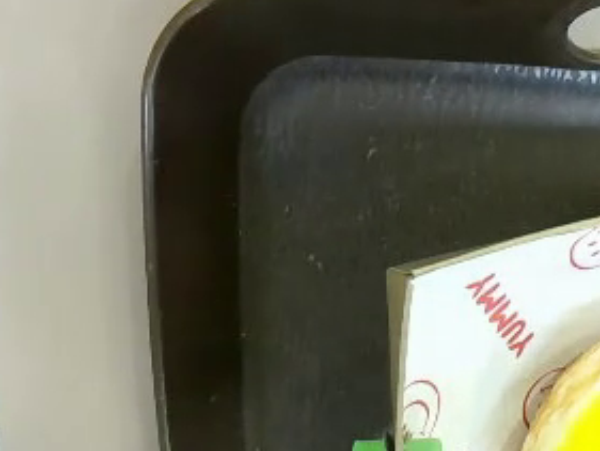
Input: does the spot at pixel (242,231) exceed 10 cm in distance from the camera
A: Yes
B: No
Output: A
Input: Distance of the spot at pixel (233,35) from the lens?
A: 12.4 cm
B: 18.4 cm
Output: B
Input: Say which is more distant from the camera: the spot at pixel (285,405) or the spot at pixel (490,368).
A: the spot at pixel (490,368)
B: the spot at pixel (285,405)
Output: B
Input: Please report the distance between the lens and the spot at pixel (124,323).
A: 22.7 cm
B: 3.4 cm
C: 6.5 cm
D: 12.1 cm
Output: A
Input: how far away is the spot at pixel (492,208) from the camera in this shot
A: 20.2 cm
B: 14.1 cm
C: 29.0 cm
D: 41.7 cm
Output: A
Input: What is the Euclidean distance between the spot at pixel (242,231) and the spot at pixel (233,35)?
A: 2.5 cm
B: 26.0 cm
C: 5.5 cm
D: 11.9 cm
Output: C
